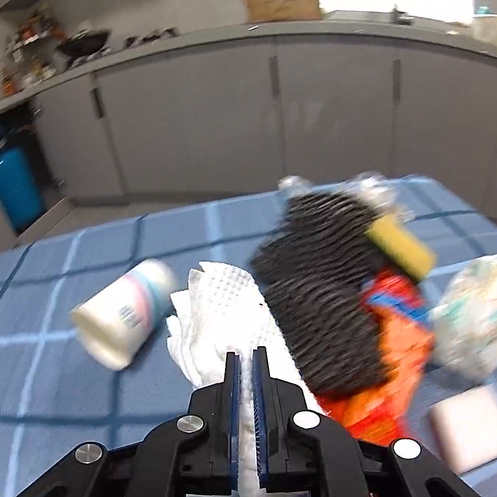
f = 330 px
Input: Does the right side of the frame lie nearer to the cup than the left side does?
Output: no
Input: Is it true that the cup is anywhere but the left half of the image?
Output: no
